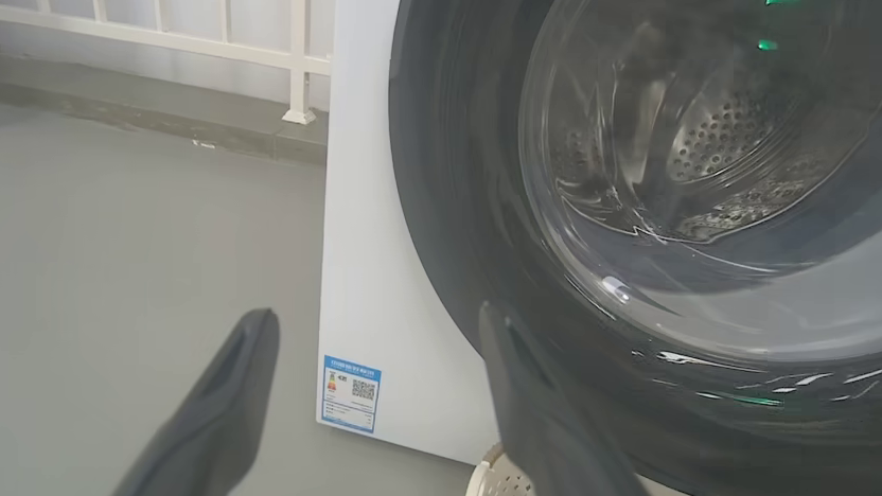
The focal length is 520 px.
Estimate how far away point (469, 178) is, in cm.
41.6
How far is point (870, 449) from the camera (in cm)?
40.0
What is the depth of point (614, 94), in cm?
42.1
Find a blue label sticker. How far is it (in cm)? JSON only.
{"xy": [352, 393], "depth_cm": 60.1}
